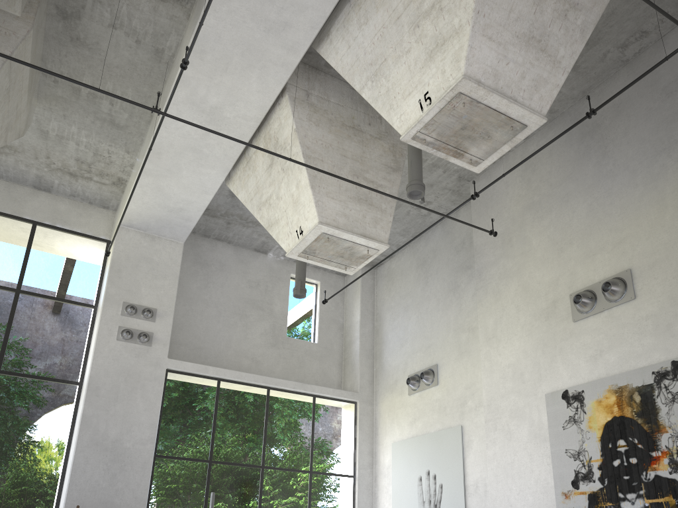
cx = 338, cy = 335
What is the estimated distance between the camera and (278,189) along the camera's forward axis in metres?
9.15

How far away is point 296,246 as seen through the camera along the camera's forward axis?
8.77 m

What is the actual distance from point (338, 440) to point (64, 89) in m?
34.0

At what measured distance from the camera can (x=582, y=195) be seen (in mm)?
9092

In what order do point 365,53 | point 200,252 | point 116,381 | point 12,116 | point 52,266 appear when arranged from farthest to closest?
point 52,266, point 200,252, point 116,381, point 12,116, point 365,53

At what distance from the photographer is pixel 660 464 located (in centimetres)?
711

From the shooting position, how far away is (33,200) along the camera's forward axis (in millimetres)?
12289

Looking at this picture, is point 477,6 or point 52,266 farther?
point 52,266

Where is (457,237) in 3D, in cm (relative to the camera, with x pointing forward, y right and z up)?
(1249, 254, 209)

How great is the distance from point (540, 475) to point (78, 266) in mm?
59332

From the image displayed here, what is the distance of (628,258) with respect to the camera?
320 inches

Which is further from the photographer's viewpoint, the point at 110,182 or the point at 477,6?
the point at 110,182

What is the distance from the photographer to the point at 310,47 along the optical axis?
8.74 meters

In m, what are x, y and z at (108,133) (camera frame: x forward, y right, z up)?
(10.66, -4.23, 3.70)

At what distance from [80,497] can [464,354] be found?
7599 mm

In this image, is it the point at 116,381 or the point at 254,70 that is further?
the point at 116,381

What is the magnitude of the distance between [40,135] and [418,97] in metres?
7.82

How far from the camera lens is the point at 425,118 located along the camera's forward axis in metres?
6.36

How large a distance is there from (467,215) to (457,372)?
11.1 ft

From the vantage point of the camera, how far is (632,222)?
8185 mm

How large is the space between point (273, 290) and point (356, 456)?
15.0 ft

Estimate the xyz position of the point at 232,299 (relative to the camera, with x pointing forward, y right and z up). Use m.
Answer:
(13.90, -2.54, 0.83)

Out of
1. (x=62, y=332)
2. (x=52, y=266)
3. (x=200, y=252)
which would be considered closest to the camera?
(x=200, y=252)
